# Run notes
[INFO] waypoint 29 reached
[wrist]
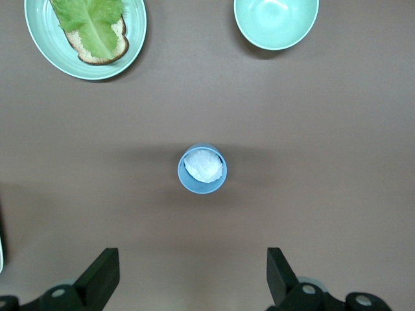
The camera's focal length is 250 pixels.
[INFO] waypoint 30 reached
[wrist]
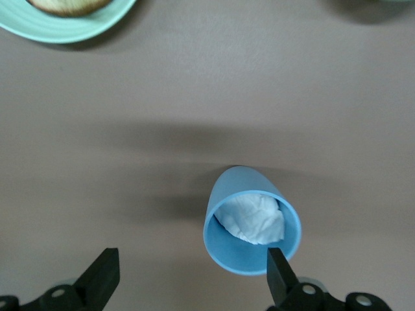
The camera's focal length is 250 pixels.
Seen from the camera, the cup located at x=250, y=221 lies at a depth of 24.6 centimetres.
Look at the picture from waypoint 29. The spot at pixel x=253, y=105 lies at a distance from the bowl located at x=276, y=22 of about 14.6 centimetres.
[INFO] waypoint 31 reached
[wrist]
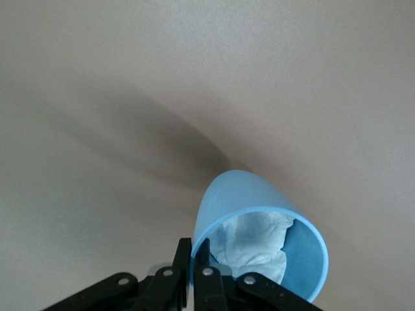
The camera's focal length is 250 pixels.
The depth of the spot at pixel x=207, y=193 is 19.3 centimetres.
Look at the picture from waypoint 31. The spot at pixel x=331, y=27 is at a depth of 21.4 centimetres.
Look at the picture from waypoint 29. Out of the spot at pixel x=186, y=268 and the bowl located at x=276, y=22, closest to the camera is the bowl located at x=276, y=22.
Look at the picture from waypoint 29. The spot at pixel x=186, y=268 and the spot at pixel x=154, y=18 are 50.9 centimetres apart.
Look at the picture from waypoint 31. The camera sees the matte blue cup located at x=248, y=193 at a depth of 15.4 centimetres.
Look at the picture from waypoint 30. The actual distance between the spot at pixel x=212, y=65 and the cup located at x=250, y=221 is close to 16.4 centimetres.
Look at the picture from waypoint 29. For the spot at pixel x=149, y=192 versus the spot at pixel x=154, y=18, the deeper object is the spot at pixel x=149, y=192.
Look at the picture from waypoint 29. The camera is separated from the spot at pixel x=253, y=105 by 47.9 centimetres.
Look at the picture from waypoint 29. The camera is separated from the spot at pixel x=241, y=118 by 48.5 centimetres.
